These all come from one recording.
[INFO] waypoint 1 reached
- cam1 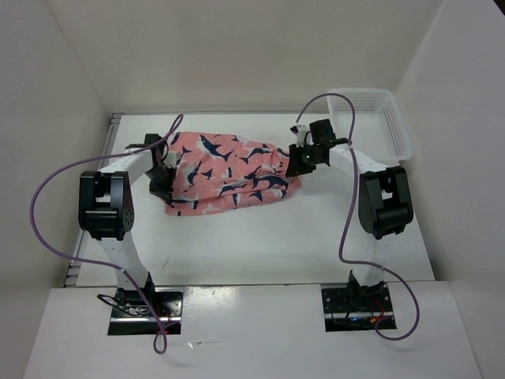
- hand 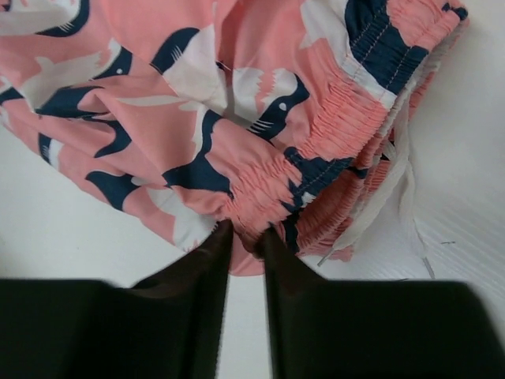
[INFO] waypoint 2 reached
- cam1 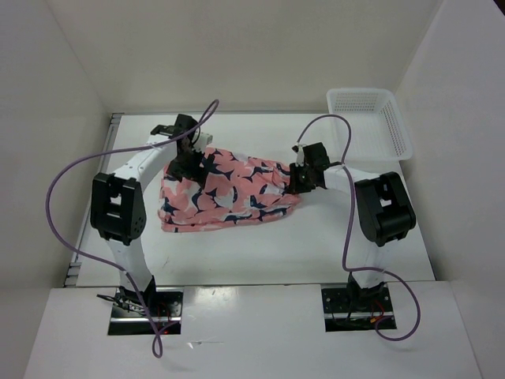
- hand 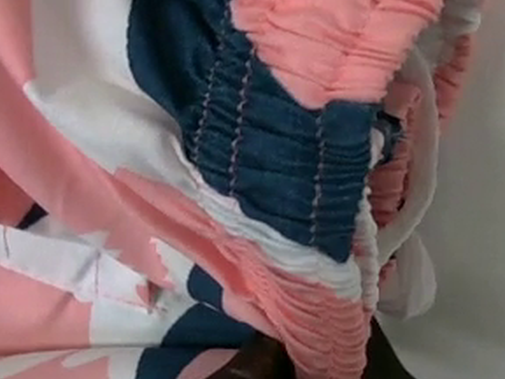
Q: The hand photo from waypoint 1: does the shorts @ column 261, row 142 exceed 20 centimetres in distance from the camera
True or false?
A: false
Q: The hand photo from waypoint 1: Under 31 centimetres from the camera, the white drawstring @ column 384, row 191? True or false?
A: true
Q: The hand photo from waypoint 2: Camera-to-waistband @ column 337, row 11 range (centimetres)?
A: 9.0 centimetres or so.
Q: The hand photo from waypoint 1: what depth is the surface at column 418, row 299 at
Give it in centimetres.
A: Maybe 3.2 centimetres.
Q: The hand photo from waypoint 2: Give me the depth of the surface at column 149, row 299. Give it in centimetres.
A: I'd say 15.6 centimetres.
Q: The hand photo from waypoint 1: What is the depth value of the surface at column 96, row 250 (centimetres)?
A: The camera is 31.3 centimetres from the surface at column 96, row 250.
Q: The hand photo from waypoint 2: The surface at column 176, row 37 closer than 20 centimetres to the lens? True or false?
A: true
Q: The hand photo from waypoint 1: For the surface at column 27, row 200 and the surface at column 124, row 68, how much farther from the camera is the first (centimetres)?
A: Just about 12.7 centimetres.
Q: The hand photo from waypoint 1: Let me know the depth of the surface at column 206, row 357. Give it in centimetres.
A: 7.7 centimetres.
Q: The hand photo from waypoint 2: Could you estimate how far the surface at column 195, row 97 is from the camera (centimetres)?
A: Maybe 9.9 centimetres.
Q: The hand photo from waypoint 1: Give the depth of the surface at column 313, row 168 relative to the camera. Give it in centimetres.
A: Close to 13.1 centimetres.
